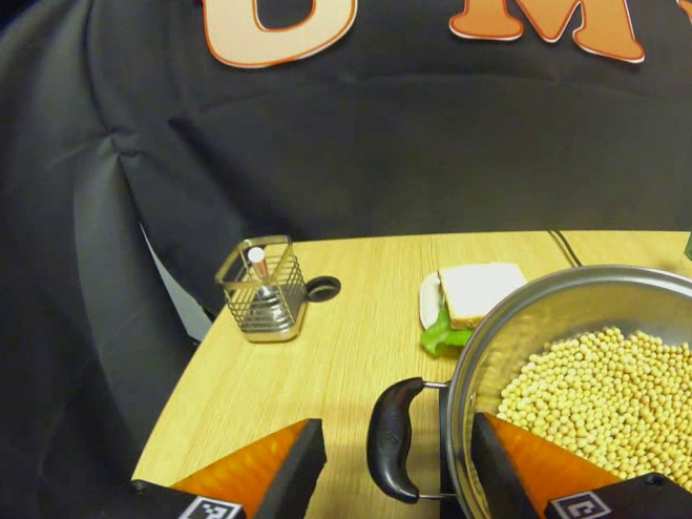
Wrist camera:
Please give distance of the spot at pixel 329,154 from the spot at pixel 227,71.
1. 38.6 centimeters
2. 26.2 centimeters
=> 2
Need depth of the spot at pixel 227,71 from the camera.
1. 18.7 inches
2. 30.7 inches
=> 1
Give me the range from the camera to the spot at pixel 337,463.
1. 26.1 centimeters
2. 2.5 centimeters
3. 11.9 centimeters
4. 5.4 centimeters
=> 1
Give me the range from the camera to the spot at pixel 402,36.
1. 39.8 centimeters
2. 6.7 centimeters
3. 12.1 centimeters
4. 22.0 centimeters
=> 1
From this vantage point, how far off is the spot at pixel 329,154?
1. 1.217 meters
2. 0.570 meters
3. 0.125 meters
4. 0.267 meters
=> 2
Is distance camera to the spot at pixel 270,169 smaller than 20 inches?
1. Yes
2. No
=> 2
